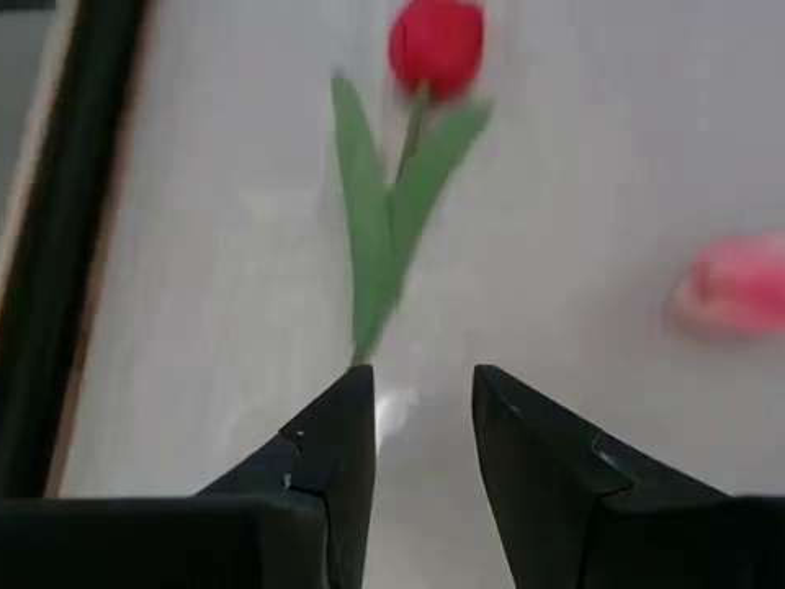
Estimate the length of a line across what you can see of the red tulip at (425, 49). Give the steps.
Real size ≈ 3.4 cm
Endpoints: (390, 49), (481, 49)
Size in the image = 481 - 390 = 91 px
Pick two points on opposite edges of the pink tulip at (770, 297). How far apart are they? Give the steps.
Real size ≈ 3.0 cm
Endpoints: (770, 234), (770, 334)
Size in the image = 334 - 234 = 100 px
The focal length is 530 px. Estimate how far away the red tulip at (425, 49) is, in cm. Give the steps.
Distance = focal length · real size / size in the image = 530 · 3.4 / 91 = 19.8 cm
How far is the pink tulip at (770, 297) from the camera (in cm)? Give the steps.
Distance = focal length · real size / size in the image = 530 · 3.0 / 100 = 15.9 cm
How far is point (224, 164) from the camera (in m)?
0.21
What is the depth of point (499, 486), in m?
0.09
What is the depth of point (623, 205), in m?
0.19
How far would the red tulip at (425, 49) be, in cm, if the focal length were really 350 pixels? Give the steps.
Distance = focal length · real size / size in the image = 350 · 3.4 / 91 = 13.1 cm
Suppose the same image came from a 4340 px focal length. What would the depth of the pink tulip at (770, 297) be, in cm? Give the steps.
Distance = focal length · real size / size in the image = 4340 · 3.0 / 100 = 130.2 cm
